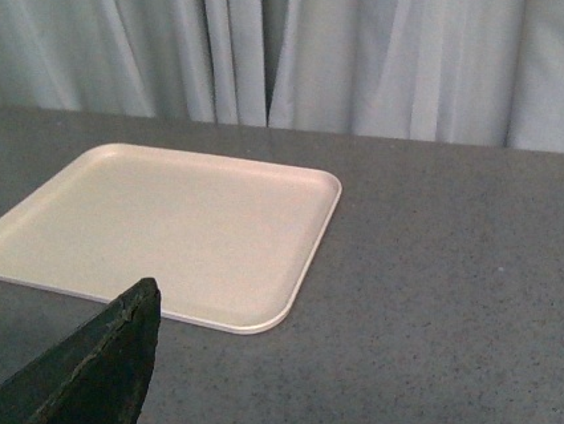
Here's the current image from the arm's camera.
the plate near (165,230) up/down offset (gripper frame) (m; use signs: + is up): -0.23
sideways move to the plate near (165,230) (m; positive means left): 0.18
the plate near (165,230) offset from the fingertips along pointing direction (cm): 34
